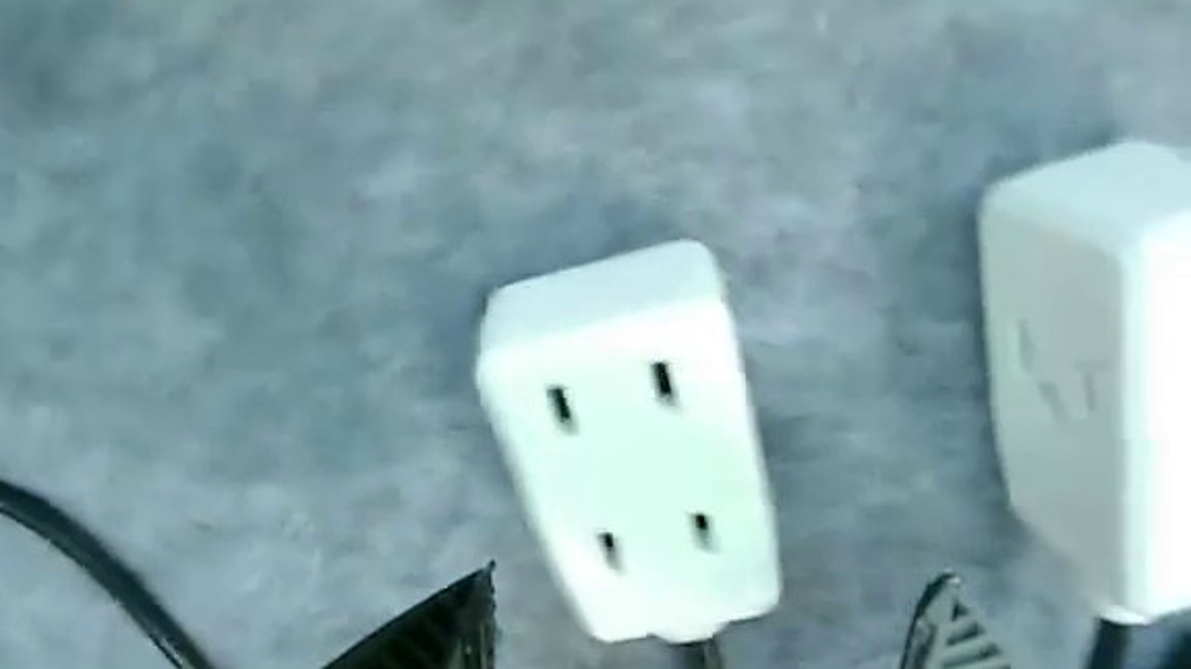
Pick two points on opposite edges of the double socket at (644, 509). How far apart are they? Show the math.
Physical span ~ 5.4 cm
Opposite edges: (583, 266), (677, 641)
Apparent span = sqrt((677 - 583)**2 + (641 - 266)**2) = 387 px
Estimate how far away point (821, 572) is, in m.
0.138
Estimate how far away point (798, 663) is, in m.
0.146
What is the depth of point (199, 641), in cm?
15.3
